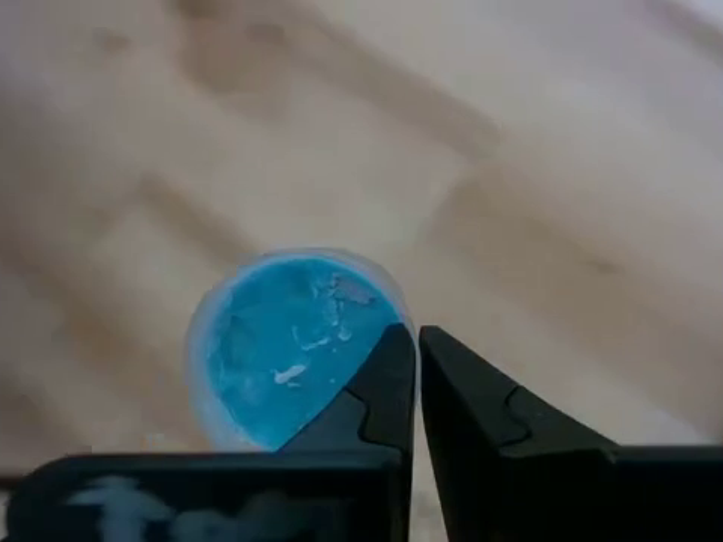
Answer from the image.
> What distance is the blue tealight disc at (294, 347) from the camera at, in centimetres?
Along the camera's viewing axis, the blue tealight disc at (294, 347) is 11.0 centimetres out.
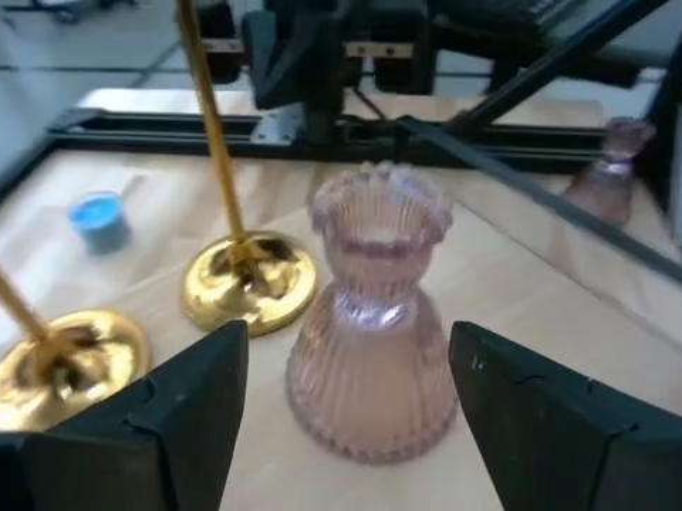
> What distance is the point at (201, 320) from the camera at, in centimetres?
Along the camera's viewing axis, the point at (201, 320) is 20.4 centimetres out.
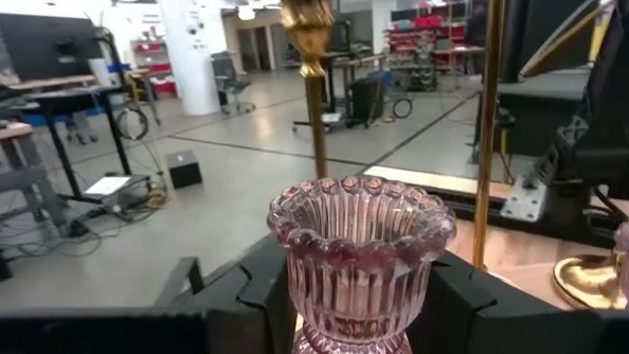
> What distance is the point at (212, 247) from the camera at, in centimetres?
Along the camera's viewing axis, the point at (212, 247) is 217.8 centimetres out.
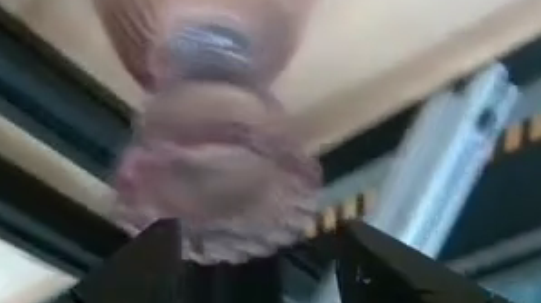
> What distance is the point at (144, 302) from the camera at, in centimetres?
Along the camera's viewing axis, the point at (144, 302) is 7.2 centimetres out.
